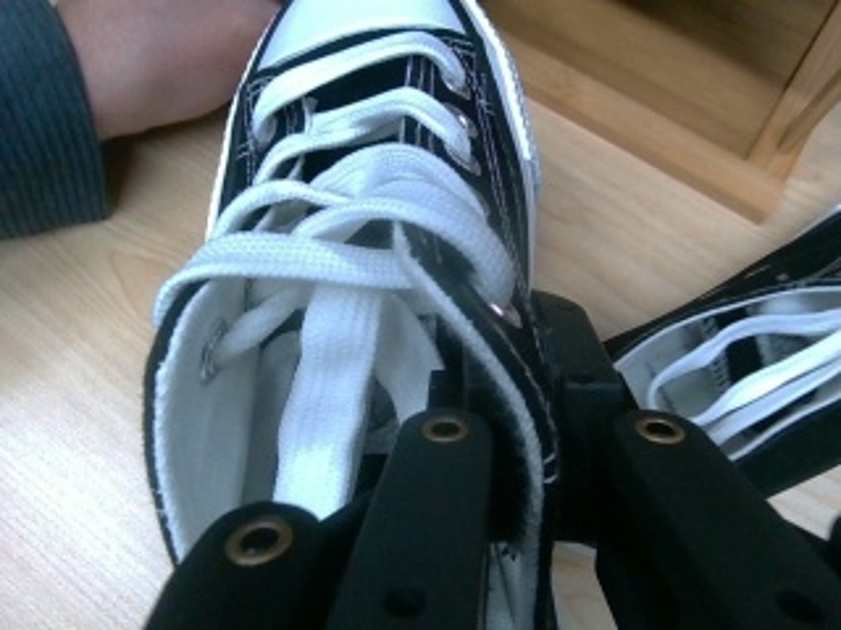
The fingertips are 0.112 meters off the work surface.
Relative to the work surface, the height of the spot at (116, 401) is 0.000 meters.
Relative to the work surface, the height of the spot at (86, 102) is 0.055 meters.
